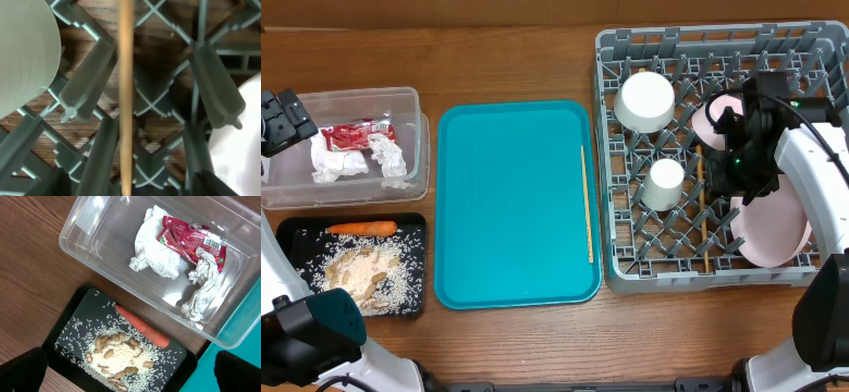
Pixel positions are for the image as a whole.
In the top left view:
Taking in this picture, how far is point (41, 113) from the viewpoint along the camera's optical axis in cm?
19.4

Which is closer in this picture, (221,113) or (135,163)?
(221,113)

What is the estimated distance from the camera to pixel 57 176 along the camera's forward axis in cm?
8.8

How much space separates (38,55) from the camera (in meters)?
0.130

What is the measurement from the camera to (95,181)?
139 mm

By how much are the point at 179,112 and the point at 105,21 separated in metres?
0.074

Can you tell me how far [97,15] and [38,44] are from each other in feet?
0.191

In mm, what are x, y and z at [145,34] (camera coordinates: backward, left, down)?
(-177, -9, -39)

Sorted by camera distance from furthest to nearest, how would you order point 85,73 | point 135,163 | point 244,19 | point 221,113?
point 135,163, point 244,19, point 85,73, point 221,113

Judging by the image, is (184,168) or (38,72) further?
(184,168)

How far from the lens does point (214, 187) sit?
3.16 inches

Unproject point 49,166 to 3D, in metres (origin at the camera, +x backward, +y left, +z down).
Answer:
(-0.229, 0.063, 0.053)

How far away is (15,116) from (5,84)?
112 millimetres

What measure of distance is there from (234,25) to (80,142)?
0.137m

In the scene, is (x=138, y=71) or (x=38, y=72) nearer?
(x=38, y=72)

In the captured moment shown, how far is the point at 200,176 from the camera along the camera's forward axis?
9.0cm

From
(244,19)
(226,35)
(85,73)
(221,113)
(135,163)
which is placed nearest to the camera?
(221,113)

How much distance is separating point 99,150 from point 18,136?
52mm

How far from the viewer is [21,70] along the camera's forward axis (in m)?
0.120

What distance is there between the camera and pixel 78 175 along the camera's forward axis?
0.194 m

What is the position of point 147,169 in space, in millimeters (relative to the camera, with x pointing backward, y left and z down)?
(-187, -11, 45)

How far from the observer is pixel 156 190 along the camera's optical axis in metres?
0.219

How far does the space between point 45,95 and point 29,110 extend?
0.015 m
